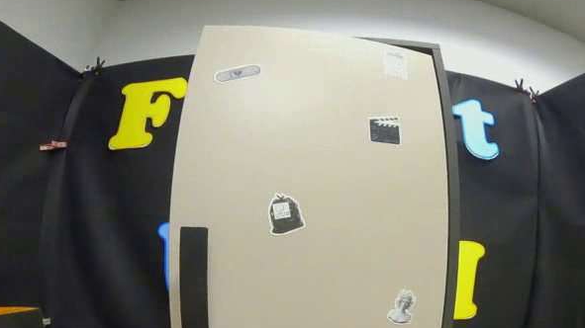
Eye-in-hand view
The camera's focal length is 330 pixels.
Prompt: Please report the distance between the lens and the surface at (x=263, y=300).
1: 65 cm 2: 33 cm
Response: 2: 33 cm

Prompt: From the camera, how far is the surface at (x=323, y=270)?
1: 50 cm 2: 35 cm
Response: 2: 35 cm

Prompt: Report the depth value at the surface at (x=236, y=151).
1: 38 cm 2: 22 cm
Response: 1: 38 cm

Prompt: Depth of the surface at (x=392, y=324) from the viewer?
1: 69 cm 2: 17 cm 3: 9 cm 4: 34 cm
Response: 4: 34 cm

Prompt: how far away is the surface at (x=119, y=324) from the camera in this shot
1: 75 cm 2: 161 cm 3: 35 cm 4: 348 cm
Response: 1: 75 cm

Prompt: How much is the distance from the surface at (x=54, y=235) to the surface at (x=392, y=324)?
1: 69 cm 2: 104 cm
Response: 2: 104 cm

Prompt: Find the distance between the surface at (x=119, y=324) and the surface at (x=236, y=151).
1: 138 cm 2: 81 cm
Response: 2: 81 cm

